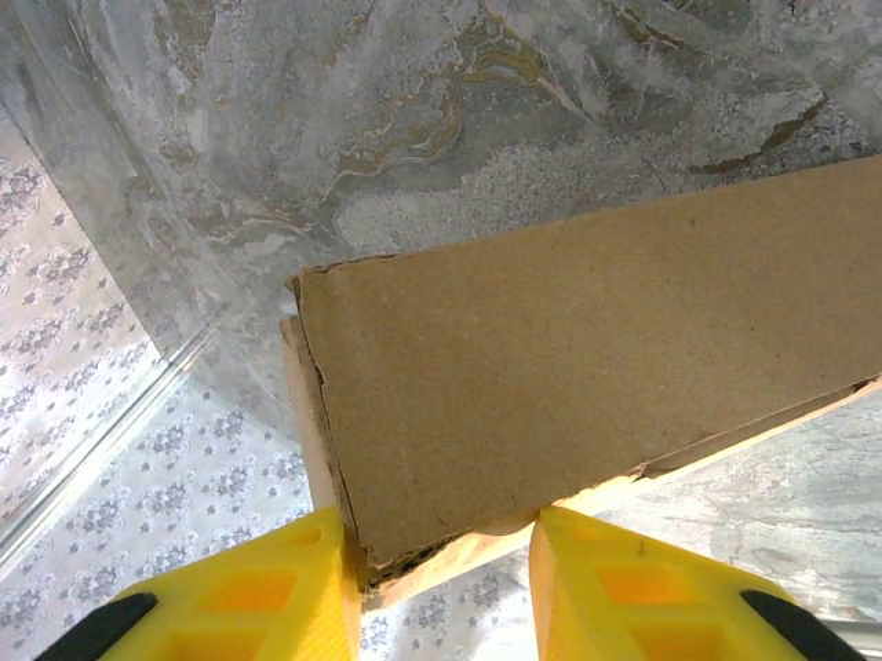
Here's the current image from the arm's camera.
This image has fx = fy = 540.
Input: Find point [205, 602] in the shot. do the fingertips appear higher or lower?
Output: higher
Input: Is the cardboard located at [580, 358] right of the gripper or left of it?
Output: right
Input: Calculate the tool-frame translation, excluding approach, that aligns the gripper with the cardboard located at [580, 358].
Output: right by 24 mm / up by 26 mm
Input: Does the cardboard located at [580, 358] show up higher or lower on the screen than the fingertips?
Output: higher
